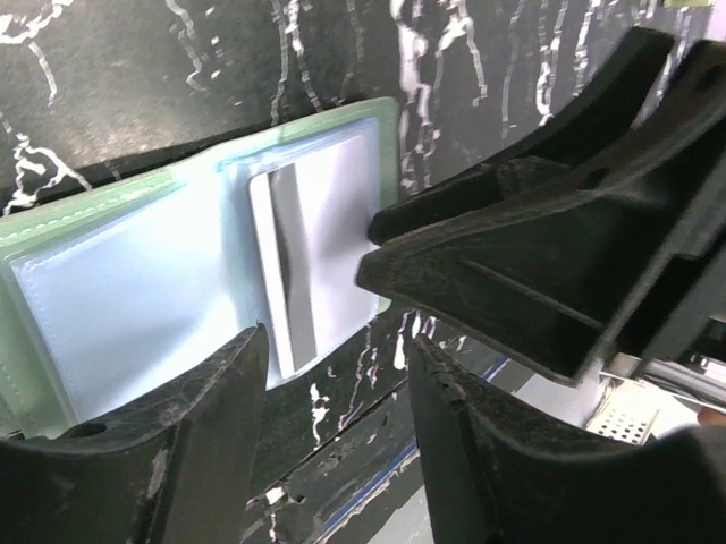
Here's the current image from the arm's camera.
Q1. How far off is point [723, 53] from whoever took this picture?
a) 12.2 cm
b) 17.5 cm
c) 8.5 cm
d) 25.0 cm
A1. a

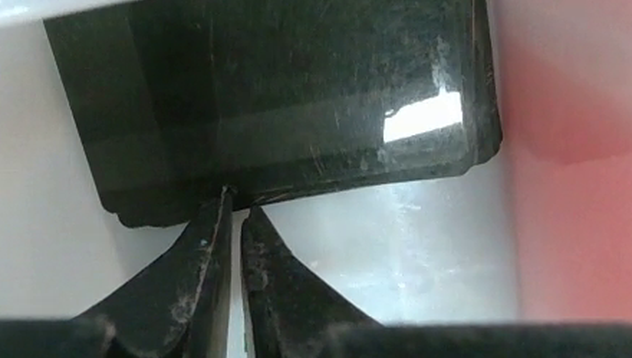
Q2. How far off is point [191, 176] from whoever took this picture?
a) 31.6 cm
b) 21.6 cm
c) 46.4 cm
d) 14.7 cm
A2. d

